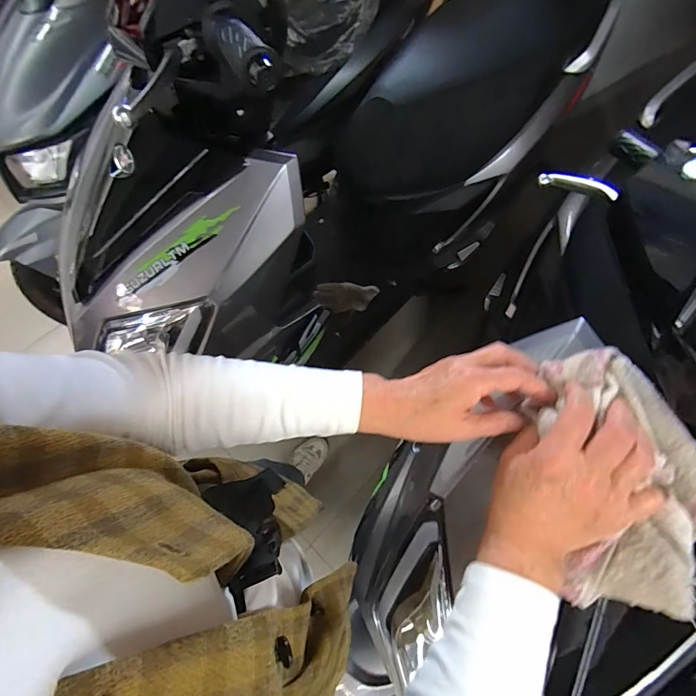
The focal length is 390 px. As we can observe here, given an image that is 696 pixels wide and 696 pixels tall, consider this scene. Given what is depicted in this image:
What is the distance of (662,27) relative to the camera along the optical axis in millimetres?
1300

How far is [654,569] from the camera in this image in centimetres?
27.8

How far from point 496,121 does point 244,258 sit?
76.5 cm

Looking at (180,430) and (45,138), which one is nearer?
(180,430)

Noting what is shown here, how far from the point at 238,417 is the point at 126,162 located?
16.95 inches

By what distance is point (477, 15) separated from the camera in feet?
3.169

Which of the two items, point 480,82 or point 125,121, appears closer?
point 125,121

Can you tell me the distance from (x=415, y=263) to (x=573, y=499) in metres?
0.961

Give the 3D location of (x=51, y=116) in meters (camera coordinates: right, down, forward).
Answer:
(-0.593, -0.464, 0.787)

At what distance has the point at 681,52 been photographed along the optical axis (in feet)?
4.350

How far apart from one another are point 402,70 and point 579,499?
95.4 cm

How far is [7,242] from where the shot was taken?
1.030 m

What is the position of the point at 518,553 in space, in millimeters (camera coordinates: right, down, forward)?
(126, 152, 290)

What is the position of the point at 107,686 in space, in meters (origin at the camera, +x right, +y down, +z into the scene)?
(-0.096, 0.135, 0.157)

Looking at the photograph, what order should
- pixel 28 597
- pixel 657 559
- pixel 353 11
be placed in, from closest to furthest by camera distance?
pixel 28 597, pixel 657 559, pixel 353 11

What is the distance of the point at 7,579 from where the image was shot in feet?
0.515

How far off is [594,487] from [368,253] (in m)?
0.975

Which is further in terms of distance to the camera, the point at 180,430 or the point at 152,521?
the point at 180,430

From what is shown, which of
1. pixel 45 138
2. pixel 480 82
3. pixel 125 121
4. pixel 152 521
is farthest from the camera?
pixel 480 82

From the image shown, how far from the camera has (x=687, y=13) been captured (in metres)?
1.265

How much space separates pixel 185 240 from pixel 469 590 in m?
0.520

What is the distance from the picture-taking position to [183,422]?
32.7 cm

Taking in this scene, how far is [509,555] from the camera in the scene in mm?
292
